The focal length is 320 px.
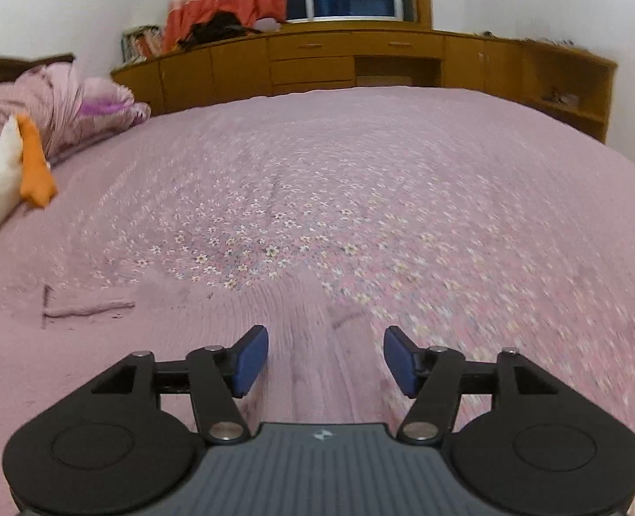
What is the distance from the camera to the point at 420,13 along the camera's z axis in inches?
79.38

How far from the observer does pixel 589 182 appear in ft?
1.31

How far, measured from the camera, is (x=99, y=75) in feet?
5.62

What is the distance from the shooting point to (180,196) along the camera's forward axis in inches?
18.03

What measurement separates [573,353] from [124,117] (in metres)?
1.54

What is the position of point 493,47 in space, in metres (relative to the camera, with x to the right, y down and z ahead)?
(1.196, -1.443, 1.654)

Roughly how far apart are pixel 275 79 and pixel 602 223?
211.1cm

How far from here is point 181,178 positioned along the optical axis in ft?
1.72

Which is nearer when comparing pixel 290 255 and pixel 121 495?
pixel 121 495

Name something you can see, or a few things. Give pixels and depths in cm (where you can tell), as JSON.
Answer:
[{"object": "bunched pink duvet", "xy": [48, 95]}, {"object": "curtain", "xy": [224, 7], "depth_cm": 178.6}]

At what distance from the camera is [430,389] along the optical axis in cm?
7.1

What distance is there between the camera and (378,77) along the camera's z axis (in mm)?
2130

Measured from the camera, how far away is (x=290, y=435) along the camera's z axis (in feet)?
0.18

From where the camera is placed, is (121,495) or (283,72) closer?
(121,495)

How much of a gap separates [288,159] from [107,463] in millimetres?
541

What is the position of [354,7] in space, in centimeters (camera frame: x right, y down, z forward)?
(28.8, -206.9, 211.7)

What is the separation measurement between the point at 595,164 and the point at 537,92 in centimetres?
170.3

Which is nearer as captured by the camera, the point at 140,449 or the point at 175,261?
the point at 140,449
